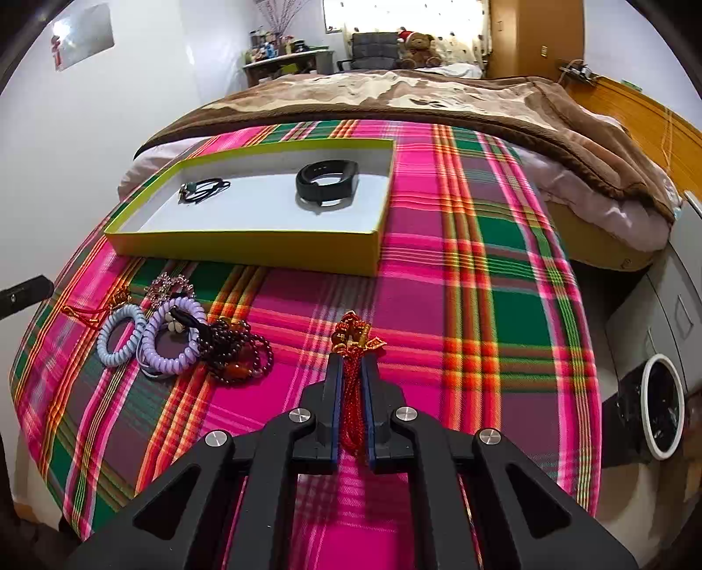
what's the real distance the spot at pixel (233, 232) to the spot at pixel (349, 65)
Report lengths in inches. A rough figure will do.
101 in
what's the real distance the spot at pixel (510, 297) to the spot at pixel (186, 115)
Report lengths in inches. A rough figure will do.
45 in
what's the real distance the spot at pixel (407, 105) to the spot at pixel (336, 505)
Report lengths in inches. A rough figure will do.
36 in
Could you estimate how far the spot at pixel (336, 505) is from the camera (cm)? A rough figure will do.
The depth is 9 cm.
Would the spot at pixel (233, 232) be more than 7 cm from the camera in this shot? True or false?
True.
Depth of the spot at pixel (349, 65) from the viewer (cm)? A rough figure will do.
Around 177 cm.
